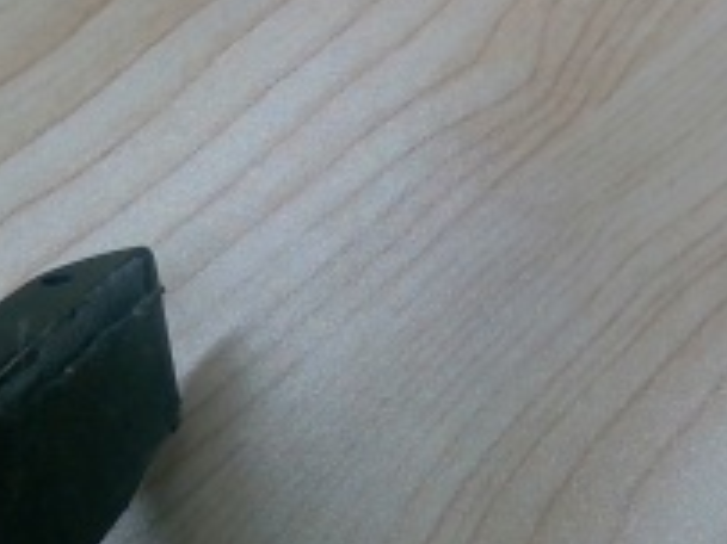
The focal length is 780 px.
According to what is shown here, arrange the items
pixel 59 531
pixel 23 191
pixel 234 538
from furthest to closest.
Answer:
pixel 23 191
pixel 234 538
pixel 59 531

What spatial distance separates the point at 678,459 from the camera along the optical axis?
0.088m

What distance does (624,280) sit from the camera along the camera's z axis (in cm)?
9.9

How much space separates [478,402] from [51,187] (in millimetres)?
67

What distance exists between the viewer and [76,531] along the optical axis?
73mm

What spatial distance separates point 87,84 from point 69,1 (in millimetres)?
17

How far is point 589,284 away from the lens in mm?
99

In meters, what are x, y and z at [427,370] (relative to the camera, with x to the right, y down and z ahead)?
(0.008, 0.012, 0.098)

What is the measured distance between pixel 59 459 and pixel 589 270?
65 millimetres

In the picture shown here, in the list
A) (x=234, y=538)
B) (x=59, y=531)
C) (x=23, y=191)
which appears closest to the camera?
(x=59, y=531)

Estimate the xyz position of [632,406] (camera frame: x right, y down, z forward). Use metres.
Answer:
(0.033, 0.017, 0.092)

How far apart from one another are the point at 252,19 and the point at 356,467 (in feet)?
0.234

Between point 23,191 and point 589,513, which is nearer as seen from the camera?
point 589,513

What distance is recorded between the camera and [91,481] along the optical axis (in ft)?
0.246

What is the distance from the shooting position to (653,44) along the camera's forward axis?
113 mm

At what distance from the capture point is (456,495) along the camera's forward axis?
0.298 ft

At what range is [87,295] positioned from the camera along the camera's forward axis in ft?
0.256

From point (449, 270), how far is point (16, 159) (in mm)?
64

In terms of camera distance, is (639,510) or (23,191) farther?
(23,191)

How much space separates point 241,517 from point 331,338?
24mm

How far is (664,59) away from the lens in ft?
0.367

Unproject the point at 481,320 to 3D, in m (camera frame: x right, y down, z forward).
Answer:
(0.015, 0.006, 0.100)
